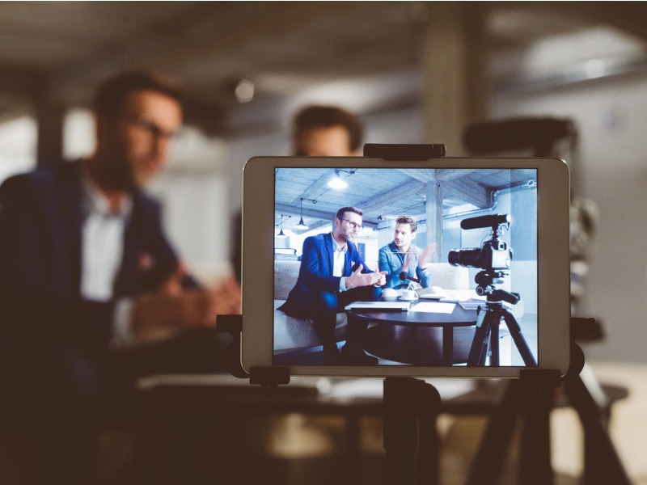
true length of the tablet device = 8.8 inches
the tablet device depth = 23.6 inches
